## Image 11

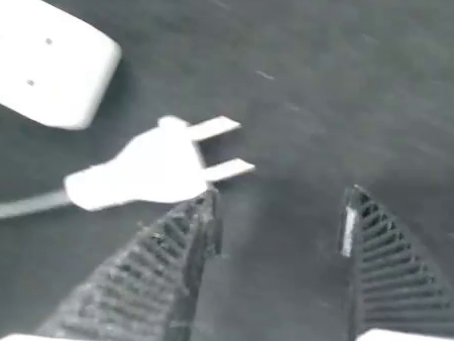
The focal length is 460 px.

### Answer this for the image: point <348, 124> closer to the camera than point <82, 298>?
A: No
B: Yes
A: No

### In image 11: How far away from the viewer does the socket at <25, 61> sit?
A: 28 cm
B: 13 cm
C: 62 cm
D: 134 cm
B: 13 cm

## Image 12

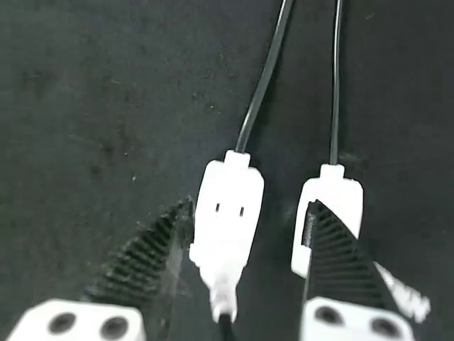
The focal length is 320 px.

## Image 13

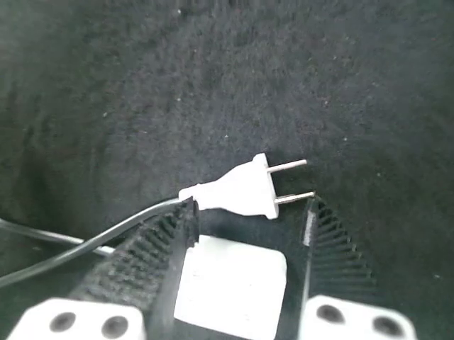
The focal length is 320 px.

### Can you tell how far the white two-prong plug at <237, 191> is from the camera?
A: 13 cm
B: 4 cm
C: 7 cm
A: 13 cm

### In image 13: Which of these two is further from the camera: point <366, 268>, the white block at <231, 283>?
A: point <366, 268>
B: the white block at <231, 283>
B: the white block at <231, 283>

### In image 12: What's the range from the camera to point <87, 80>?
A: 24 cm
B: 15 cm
B: 15 cm

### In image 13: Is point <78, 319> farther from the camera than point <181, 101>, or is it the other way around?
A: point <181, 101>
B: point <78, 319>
A: point <181, 101>

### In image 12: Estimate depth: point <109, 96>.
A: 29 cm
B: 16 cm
B: 16 cm

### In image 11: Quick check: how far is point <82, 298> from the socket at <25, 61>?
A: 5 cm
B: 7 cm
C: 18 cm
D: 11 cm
B: 7 cm

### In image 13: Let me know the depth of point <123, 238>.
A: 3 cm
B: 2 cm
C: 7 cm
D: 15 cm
D: 15 cm

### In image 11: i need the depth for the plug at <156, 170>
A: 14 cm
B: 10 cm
A: 14 cm

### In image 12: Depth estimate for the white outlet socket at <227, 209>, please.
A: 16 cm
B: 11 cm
A: 16 cm

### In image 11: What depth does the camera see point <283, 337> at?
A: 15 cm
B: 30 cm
A: 15 cm

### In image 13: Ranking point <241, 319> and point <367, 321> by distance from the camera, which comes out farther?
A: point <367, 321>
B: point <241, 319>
B: point <241, 319>

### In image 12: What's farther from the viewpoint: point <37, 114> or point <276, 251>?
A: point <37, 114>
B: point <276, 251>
B: point <276, 251>

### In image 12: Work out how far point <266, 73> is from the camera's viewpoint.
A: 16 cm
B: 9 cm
A: 16 cm

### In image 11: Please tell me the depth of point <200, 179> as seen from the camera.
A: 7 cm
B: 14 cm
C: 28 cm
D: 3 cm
B: 14 cm

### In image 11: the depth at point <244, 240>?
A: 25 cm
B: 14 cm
B: 14 cm

